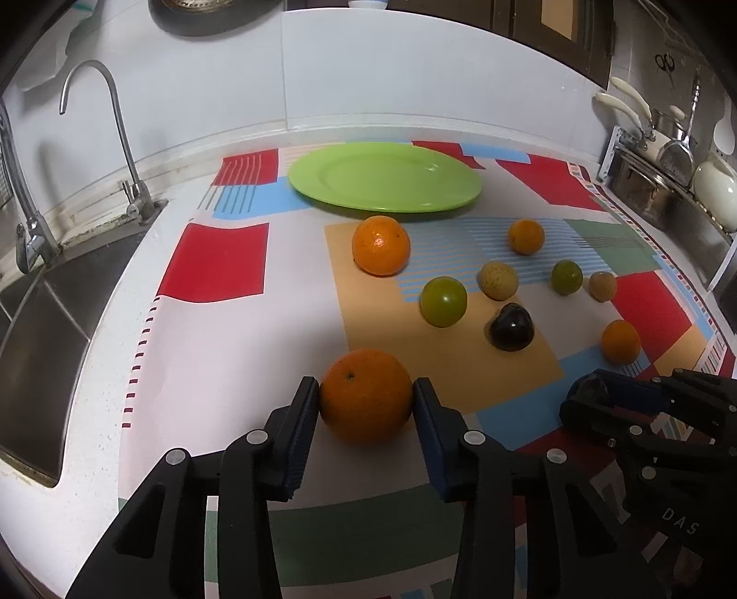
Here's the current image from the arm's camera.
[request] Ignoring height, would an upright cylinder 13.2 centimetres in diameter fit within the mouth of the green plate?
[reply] yes
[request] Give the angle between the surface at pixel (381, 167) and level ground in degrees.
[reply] 4
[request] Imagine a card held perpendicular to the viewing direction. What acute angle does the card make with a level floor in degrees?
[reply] 43
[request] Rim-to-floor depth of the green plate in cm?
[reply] 1.5
